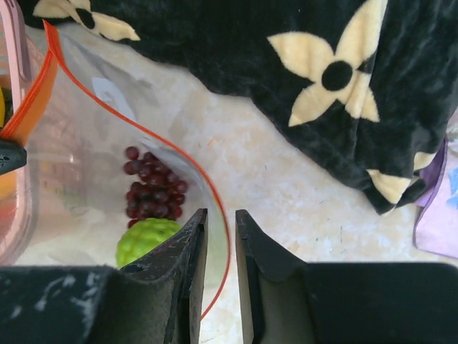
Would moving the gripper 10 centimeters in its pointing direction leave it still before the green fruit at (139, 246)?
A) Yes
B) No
B) No
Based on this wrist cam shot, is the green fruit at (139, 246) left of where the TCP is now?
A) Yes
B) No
A) Yes
